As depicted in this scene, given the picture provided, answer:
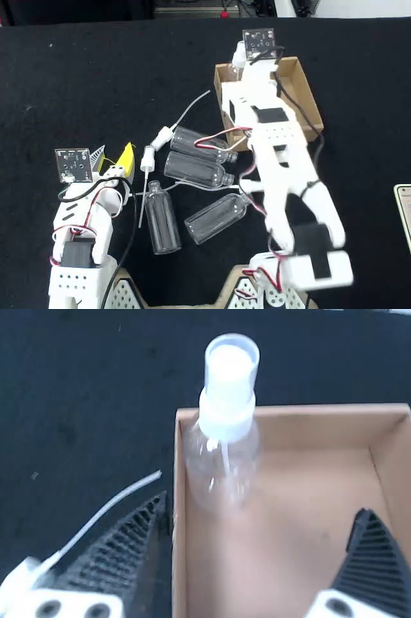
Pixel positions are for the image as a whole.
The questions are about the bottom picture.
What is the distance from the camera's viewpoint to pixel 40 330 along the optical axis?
1.014ft

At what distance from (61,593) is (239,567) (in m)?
0.163

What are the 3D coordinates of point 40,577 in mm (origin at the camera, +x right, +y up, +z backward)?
(-121, -83, -219)

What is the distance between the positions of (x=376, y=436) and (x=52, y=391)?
0.943ft

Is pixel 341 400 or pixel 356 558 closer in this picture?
pixel 356 558

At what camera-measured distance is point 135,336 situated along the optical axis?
301 millimetres

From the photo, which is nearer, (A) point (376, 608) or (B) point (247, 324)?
(A) point (376, 608)

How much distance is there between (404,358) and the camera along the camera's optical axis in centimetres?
27.7

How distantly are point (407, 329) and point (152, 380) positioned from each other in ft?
0.826

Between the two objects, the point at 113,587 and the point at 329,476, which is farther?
the point at 329,476

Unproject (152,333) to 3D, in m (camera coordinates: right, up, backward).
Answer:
(-0.054, 0.131, -0.301)

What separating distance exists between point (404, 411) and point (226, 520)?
0.507 ft

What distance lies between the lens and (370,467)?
25.1cm

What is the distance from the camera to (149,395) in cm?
27.5

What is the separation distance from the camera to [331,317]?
0.308 meters

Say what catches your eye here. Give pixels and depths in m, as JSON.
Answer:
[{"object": "cardboard box", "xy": [303, 431], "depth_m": 0.238}]

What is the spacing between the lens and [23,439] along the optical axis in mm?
261

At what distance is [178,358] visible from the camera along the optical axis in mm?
289
